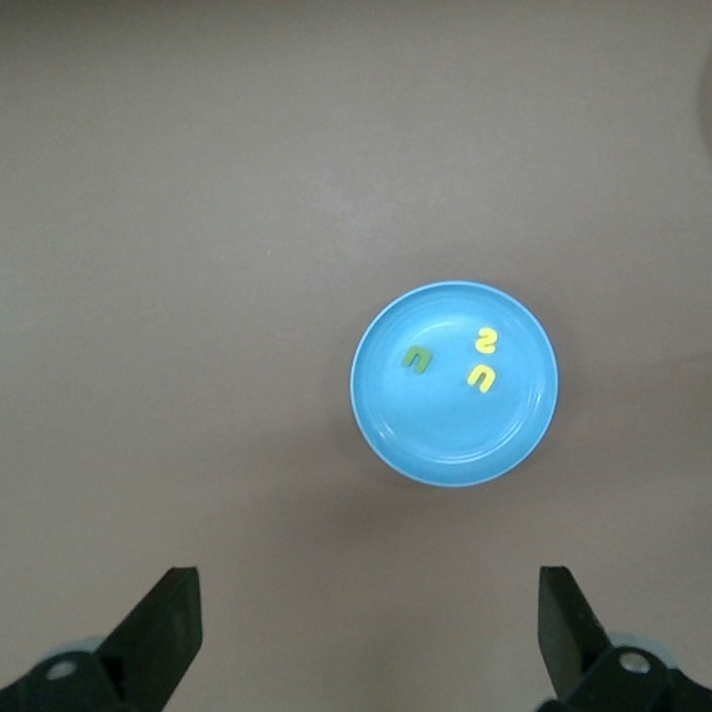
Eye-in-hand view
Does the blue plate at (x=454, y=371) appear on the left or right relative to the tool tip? For the blue plate at (x=454, y=371), it's right.
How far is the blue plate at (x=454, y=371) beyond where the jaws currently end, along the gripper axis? Roughly 40.4 centimeters ahead of the tips.
